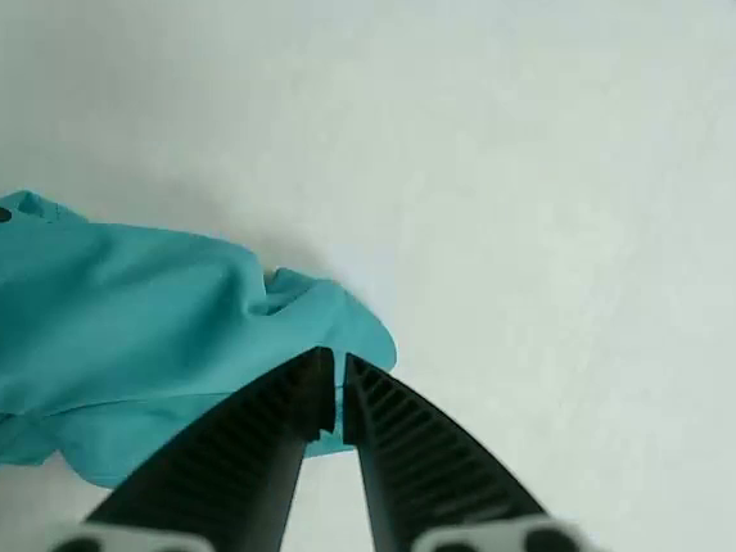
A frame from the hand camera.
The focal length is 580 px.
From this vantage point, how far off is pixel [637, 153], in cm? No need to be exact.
Close to 29 cm.
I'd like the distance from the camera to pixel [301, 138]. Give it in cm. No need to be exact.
Maybe 26 cm.
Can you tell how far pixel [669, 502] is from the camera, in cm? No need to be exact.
Looks like 29 cm.
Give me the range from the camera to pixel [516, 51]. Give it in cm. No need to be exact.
28 cm from the camera.
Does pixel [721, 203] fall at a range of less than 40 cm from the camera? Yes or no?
yes
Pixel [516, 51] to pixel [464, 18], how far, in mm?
Somewhere around 29 mm.
